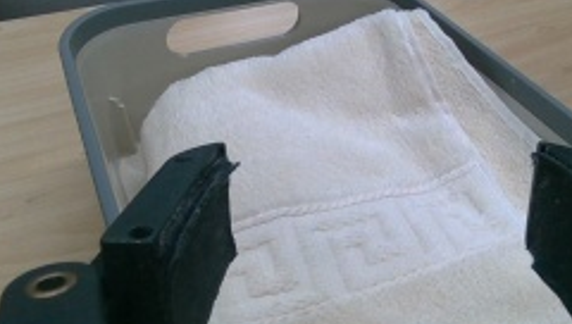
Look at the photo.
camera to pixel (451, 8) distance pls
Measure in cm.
The camera is 47.7 centimeters from pixel (451, 8).
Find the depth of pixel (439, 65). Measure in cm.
It's about 25.5 centimeters away.
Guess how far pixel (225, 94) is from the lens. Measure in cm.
26.0 centimeters or so.
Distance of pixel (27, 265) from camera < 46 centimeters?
yep
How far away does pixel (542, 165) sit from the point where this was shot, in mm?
It's 95 millimeters away.
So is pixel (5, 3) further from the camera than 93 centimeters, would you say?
yep
